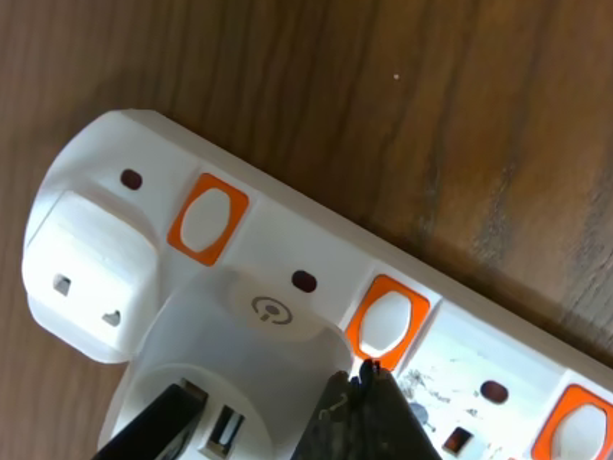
Guess how far the white adapter at (232, 348) is from the lens.
A: 0.022 meters B: 0.098 meters C: 0.046 meters
B
Guess how far the socket at (267, 230) is from the lens.
A: 0.220 meters B: 0.126 meters
B
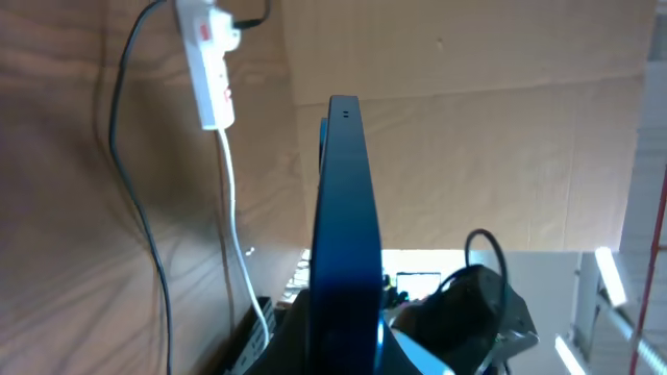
Guess how far the phone at (349, 208) is from the lens.
A: 0.160 meters B: 0.233 meters C: 0.075 meters D: 0.110 meters
C
Guess how far the socket at (214, 73) is from the lens.
A: 0.643 meters B: 0.457 meters
B
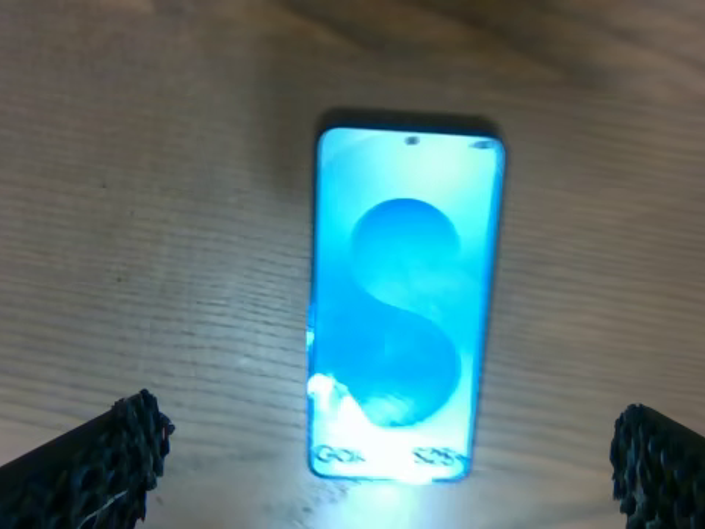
Guess how far the phone at (409, 294) is from the lens.
A: 0.056 meters B: 0.197 meters C: 0.369 meters D: 0.105 meters
B
Guess how far pixel (319, 379) is from the lens.
A: 0.436 meters B: 0.207 meters
B
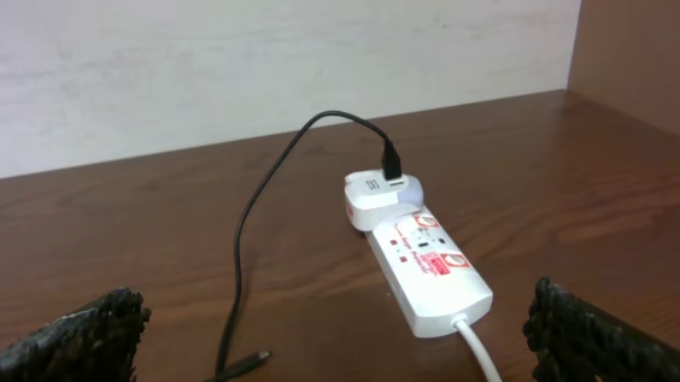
Guess how far pixel (441, 358) is from the lens.
A: 1.007 meters B: 0.522 meters C: 0.140 meters D: 0.271 meters
D
Guess how far pixel (66, 263) is from the lens.
A: 3.097 meters B: 1.547 meters C: 0.772 meters D: 0.386 meters
D
